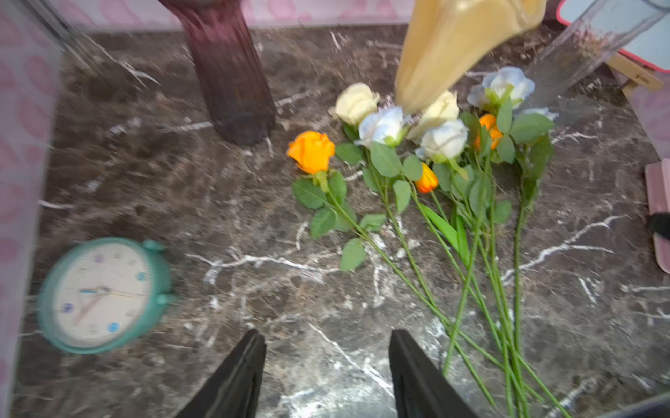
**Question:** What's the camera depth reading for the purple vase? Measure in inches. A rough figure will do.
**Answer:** 11 in.

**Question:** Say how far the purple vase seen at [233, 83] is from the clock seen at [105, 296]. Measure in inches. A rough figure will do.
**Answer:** 11 in.

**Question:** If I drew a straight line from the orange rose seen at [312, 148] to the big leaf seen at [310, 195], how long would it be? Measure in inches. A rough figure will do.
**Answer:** 3 in.

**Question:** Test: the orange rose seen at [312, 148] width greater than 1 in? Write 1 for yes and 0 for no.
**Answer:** 1

